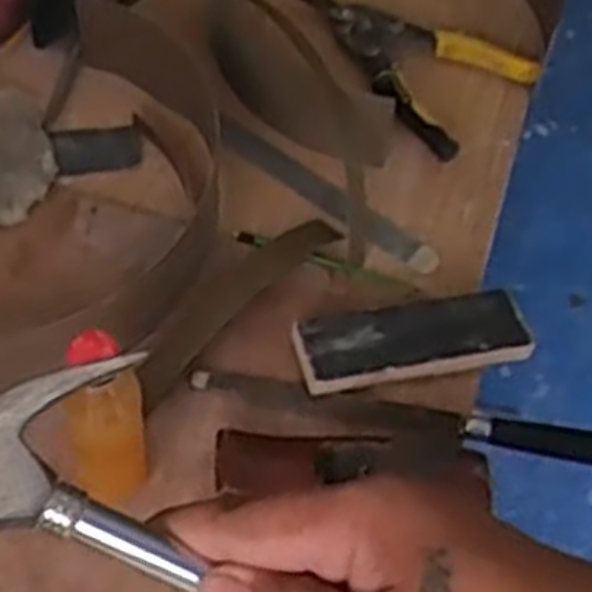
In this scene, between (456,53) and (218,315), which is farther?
(456,53)

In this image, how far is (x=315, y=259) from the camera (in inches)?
36.89

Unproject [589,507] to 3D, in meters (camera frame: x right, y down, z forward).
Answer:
(0.371, 0.268, 1.456)

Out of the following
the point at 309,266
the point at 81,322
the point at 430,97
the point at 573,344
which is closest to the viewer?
the point at 81,322

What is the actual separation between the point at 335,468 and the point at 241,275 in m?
0.180

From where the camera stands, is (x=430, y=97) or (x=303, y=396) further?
(x=430, y=97)

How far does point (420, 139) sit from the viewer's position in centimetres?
101.3

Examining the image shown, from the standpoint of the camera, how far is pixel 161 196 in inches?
37.97

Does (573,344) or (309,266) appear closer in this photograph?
(309,266)

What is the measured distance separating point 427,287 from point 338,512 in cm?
64.6

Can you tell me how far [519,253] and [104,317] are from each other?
41.54 inches

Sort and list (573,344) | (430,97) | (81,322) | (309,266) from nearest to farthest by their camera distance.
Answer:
(81,322) < (309,266) < (430,97) < (573,344)

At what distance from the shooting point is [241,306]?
884 millimetres

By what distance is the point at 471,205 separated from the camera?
0.987m

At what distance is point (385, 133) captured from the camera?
3.325ft

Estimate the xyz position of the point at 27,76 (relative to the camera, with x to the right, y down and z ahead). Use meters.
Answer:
(-0.245, -0.200, 1.038)

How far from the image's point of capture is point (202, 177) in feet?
3.218

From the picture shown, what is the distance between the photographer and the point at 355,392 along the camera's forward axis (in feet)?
2.871

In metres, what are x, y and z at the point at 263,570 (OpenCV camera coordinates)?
(-0.009, 0.078, 0.323)

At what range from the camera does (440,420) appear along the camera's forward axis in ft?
2.744

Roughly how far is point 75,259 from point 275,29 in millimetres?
261

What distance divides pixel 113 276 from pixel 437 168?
306mm

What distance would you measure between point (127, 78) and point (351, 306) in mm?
302
